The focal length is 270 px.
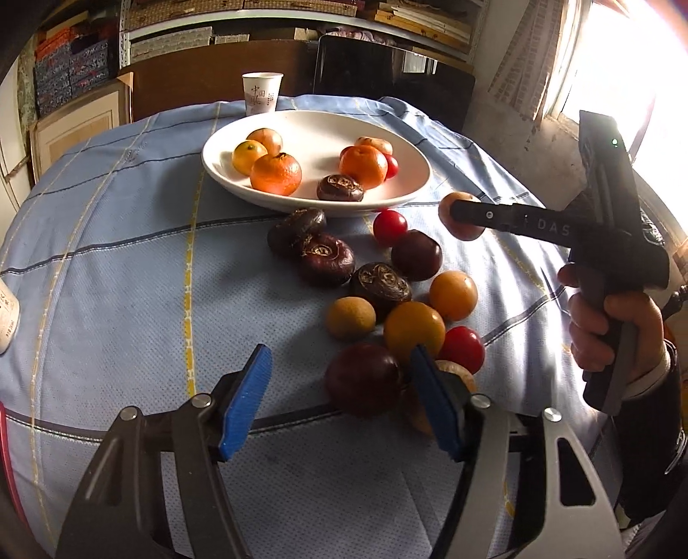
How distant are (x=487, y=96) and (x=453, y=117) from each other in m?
0.282

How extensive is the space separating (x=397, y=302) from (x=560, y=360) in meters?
0.174

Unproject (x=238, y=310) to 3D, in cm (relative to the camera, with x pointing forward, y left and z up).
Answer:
(16.2, 6.6, -1.7)

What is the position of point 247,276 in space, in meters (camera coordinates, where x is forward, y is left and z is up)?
(0.179, 0.066, 0.005)

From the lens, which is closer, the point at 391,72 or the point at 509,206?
the point at 509,206

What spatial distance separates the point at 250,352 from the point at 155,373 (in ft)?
0.210

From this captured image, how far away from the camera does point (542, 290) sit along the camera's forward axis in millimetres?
220

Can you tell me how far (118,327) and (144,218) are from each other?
11.8 cm

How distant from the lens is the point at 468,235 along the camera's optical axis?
7.89 inches

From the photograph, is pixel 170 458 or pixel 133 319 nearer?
pixel 170 458

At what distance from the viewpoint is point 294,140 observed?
1.048 ft

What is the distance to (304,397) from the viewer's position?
5.39 inches

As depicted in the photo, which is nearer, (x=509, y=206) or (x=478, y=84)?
(x=509, y=206)

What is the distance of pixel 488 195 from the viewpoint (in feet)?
1.002

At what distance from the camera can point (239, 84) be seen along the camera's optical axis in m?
0.881

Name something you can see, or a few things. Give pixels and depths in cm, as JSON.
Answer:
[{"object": "dark red fruit", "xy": [363, 379], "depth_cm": 11.7}]

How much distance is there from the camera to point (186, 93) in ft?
2.632

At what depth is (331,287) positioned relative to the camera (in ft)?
0.598
